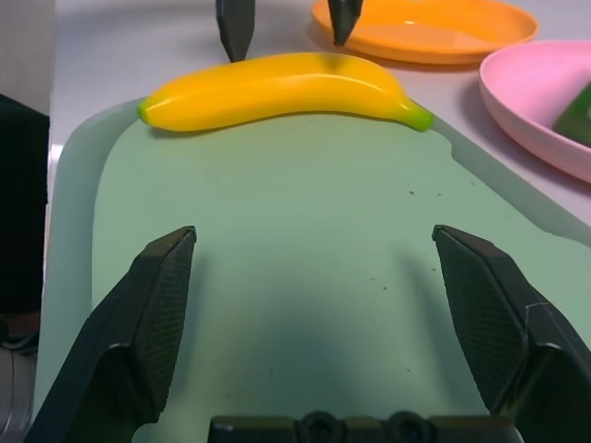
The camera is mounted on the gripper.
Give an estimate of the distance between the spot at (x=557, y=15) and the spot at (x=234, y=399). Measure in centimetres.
48.3 centimetres

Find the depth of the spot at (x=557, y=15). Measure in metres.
0.413 metres

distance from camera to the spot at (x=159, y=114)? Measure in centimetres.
21.7 centimetres

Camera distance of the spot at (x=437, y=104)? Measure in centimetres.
27.3 centimetres

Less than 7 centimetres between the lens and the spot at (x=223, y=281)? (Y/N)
N

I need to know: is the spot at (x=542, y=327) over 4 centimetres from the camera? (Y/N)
Y

